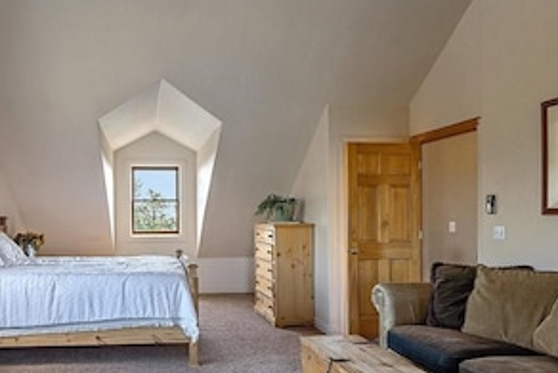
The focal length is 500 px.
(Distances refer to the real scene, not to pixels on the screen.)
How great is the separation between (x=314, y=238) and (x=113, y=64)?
2813mm

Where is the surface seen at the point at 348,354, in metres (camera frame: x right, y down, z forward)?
(0.36, 0.96, 2.94)

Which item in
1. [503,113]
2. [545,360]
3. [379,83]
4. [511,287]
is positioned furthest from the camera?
[379,83]

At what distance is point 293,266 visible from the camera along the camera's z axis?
18.2ft

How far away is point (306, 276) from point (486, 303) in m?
2.45

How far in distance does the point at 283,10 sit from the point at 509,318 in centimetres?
284

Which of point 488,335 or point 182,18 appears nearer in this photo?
point 488,335

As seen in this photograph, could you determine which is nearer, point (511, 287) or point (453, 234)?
point (511, 287)

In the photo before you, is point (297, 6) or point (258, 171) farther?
point (258, 171)

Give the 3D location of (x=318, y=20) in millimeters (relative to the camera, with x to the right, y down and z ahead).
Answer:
(278, -1417, 4487)

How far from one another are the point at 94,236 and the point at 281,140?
2.87 metres

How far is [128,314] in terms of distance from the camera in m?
3.77

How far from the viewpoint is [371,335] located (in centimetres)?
512

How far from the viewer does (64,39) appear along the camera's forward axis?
412 centimetres

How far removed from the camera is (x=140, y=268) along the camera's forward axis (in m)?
4.25

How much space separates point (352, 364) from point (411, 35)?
3131 millimetres

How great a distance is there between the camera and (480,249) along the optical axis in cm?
428

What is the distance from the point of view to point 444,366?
2962mm

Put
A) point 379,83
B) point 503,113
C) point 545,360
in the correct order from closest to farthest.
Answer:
point 545,360
point 503,113
point 379,83

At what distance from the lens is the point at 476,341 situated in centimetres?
318

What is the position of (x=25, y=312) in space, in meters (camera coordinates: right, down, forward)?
(-1.97, 0.98, 3.55)

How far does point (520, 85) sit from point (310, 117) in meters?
1.98

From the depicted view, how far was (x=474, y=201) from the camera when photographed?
589 cm
